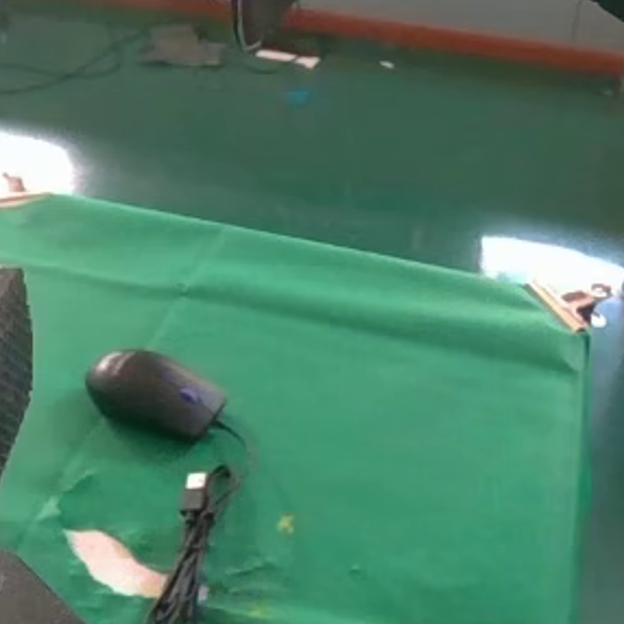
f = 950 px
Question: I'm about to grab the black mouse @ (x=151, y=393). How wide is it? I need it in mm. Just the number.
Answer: 50

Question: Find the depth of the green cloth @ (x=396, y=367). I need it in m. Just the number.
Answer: 0.728

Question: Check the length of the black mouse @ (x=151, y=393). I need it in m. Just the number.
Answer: 0.094

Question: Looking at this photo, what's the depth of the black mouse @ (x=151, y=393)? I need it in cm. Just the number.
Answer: 65.2

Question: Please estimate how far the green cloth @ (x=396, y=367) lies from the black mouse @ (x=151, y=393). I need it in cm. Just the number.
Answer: 19.3

